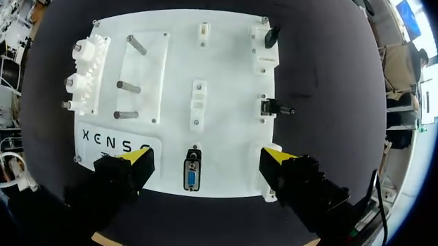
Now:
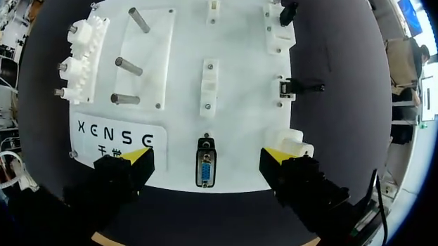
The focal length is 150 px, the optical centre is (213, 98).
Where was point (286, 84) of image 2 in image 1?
[266, 104]
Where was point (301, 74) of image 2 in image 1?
[286, 92]
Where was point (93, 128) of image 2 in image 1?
[96, 137]
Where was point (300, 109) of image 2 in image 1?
[284, 124]
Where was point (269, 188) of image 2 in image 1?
[256, 193]
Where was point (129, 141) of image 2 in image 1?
[129, 149]
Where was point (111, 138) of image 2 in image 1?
[113, 146]
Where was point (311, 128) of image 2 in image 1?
[295, 141]
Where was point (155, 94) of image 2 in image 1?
[151, 110]
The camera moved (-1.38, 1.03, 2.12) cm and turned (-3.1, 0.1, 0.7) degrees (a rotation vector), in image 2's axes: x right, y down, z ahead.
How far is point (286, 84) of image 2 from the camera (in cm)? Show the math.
Same point in image 1: (266, 104)
Lens distortion: too large to triangulate
Estimated depth: about 12.7 cm
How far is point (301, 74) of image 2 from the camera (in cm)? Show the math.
Same point in image 1: (286, 92)
Lens distortion: too large to triangulate
Estimated depth: about 16.7 cm
